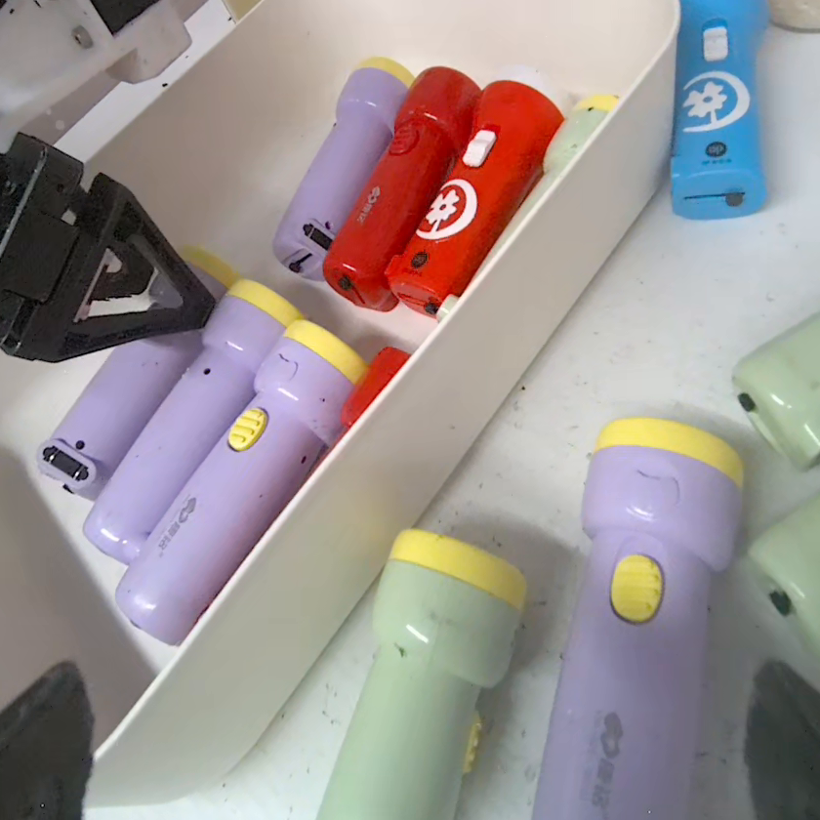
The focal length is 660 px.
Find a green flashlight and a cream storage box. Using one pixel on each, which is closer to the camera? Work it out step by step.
Green flashlight: at (422, 706), depth ≈ 18.7 cm
Cream storage box: at (552, 199), depth ≈ 22.3 cm
Comparison: 18.7 < 22.3
Closer to the camera: green flashlight
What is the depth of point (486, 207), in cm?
29.2
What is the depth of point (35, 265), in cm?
22.3
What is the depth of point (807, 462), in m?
0.203
